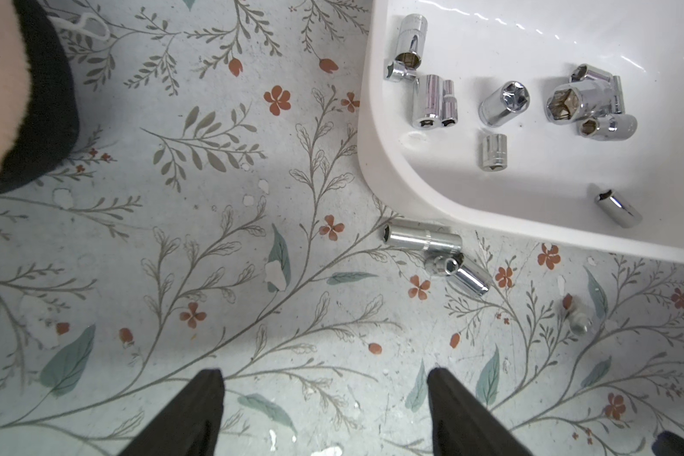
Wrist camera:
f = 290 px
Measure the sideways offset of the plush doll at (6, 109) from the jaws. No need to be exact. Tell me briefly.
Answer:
Something like 4 inches to the left.
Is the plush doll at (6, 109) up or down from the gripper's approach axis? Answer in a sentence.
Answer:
Go up.
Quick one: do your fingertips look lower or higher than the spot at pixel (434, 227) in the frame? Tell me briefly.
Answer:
The fingertips are lower in the frame.
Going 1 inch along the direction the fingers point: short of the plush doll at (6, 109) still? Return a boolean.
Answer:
True
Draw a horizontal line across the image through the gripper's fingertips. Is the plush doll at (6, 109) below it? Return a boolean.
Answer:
False.
